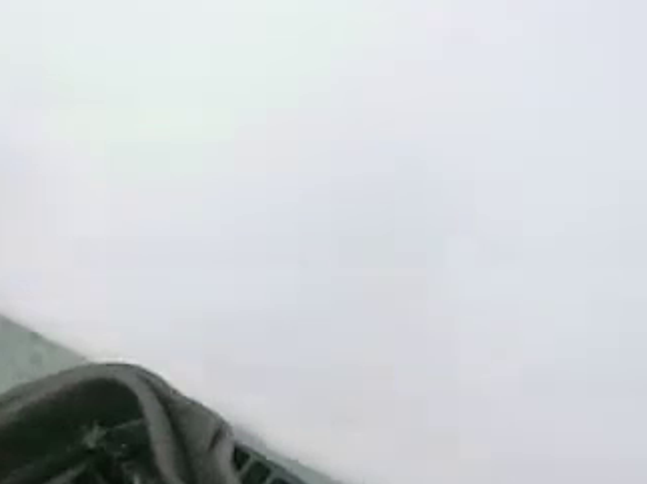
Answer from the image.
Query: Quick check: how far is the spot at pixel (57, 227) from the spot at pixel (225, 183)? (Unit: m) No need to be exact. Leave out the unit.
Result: 0.11
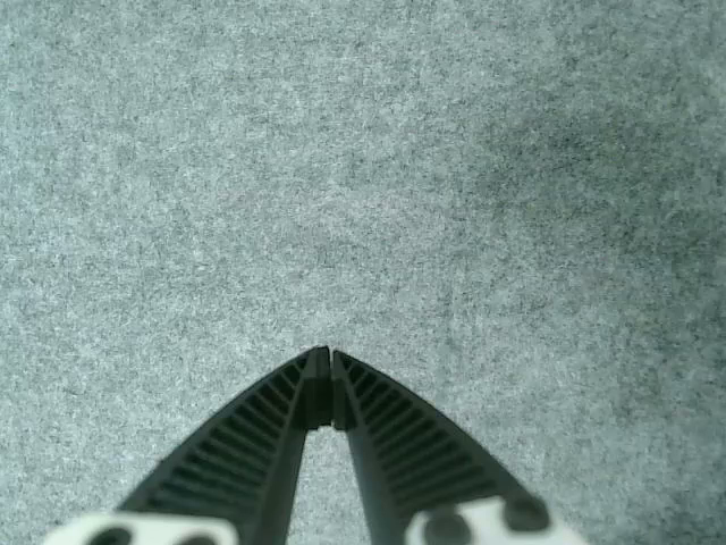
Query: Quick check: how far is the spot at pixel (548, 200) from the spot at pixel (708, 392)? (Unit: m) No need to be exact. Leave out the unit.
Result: 0.12
